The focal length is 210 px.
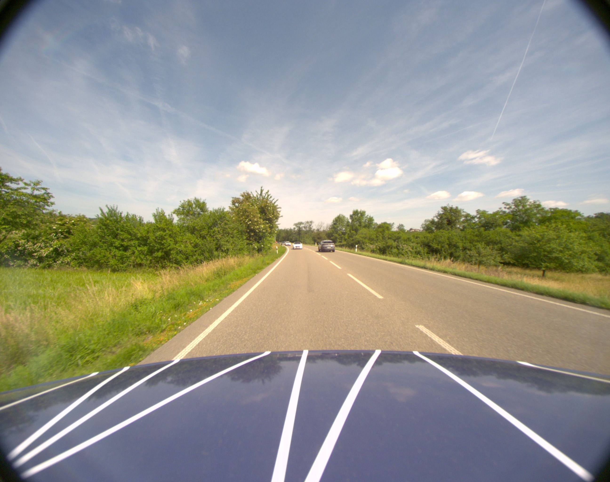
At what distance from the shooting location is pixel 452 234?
33.9 m

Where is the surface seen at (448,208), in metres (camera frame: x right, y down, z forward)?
(24.95, -6.07, 37.52)

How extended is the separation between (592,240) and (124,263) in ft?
168

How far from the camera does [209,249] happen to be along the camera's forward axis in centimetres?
1608

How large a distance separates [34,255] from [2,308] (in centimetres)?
889

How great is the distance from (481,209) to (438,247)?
45.5ft

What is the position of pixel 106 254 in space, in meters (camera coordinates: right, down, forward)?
(-13.28, 0.71, 14.20)

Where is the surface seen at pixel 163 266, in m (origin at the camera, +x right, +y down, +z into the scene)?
(-11.07, 1.77, 16.58)

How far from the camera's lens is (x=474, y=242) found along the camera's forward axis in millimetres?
32048

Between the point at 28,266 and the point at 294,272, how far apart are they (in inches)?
631

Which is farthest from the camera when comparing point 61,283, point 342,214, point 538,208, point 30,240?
point 342,214

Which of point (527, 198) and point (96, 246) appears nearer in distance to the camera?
point (96, 246)

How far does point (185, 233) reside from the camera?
16.9 metres

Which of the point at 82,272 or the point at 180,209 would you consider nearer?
the point at 82,272

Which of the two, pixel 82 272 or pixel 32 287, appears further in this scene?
pixel 82 272

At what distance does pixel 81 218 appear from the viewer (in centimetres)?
2020

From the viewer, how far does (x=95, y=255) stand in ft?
45.5

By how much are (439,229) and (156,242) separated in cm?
4161

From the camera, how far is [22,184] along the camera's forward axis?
13.0 metres

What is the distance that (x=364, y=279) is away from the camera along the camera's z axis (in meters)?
8.73

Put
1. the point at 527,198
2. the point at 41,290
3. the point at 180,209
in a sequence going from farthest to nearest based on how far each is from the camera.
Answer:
1. the point at 527,198
2. the point at 180,209
3. the point at 41,290

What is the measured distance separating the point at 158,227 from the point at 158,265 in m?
2.68

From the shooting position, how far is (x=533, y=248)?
2058cm
